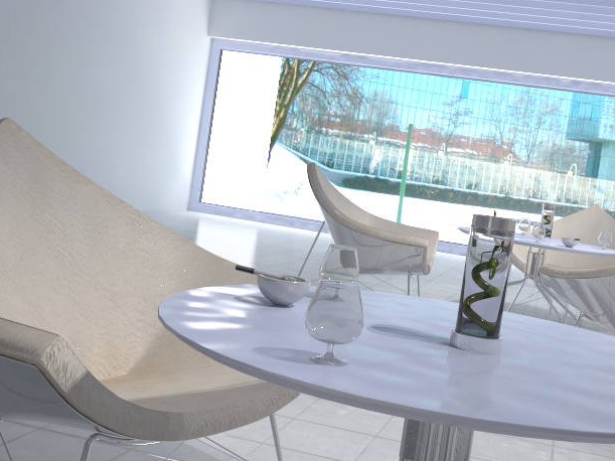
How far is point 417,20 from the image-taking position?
371 inches

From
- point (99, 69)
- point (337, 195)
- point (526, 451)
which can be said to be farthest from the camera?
point (99, 69)

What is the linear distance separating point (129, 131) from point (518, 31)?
409 centimetres

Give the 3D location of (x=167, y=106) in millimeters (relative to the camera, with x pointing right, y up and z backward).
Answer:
(-1471, 1313, -9469)

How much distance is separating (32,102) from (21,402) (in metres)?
6.18

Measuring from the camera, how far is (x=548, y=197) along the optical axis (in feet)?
35.4

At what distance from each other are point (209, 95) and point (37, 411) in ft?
29.7

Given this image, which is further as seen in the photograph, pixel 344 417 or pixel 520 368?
pixel 344 417

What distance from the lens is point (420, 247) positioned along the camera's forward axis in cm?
431

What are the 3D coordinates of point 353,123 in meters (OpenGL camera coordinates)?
(0.60, 1.39, -11.48)

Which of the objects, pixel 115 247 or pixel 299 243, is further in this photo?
pixel 299 243

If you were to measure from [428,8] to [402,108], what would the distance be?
7.86 feet

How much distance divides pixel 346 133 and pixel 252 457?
943 cm

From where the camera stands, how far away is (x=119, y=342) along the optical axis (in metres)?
1.97

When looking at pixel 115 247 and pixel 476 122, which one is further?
pixel 476 122

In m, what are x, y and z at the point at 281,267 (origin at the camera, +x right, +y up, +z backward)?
(-0.18, -0.26, -6.28)

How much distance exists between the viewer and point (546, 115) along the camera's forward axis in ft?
35.3

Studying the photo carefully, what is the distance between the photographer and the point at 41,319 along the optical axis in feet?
6.05

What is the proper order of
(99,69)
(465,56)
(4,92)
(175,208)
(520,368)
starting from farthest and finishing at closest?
1. (175,208)
2. (465,56)
3. (99,69)
4. (4,92)
5. (520,368)

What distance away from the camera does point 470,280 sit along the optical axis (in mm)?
1220

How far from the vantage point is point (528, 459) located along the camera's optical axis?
2.57 metres

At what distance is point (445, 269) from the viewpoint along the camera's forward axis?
777cm

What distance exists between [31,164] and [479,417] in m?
1.38
